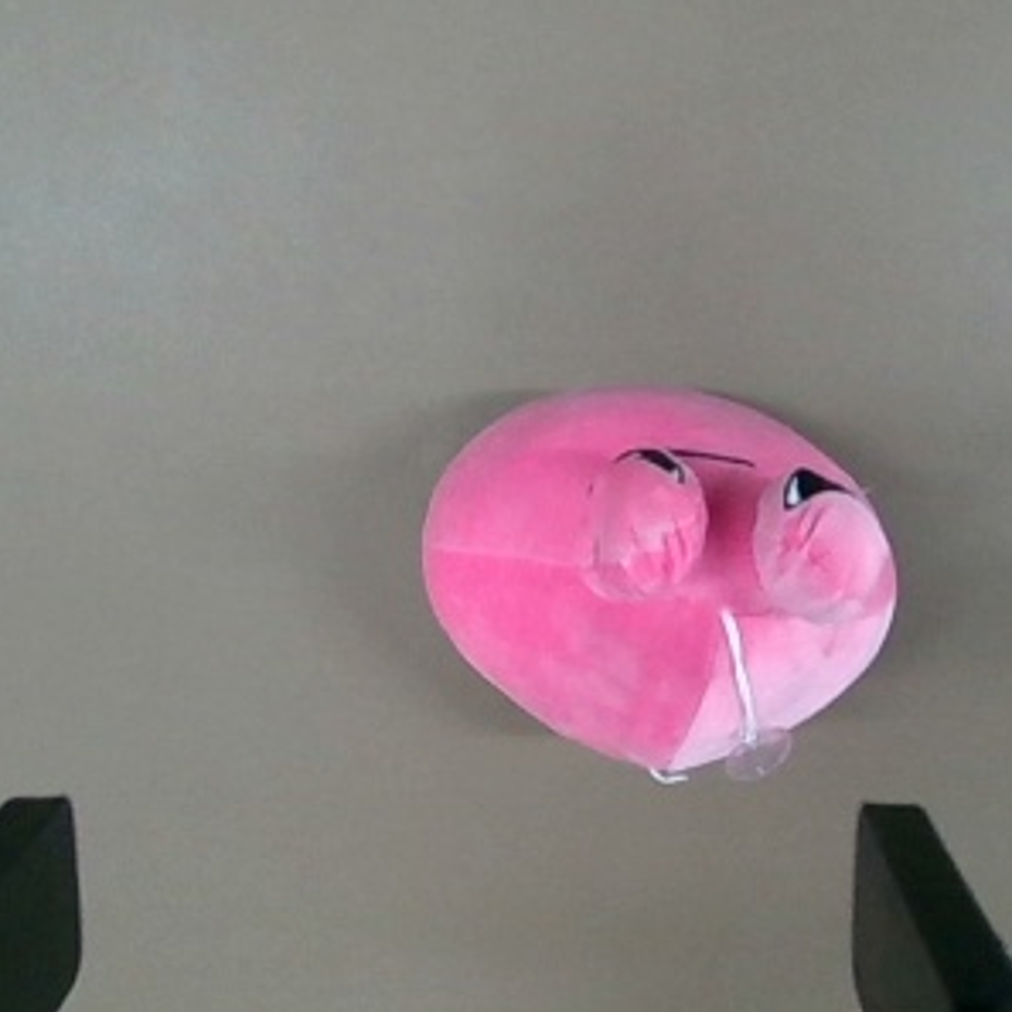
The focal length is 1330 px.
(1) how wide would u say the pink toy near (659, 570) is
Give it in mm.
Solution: I'd put it at 163 millimeters.
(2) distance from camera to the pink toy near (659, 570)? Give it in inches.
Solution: It's about 17 inches away.
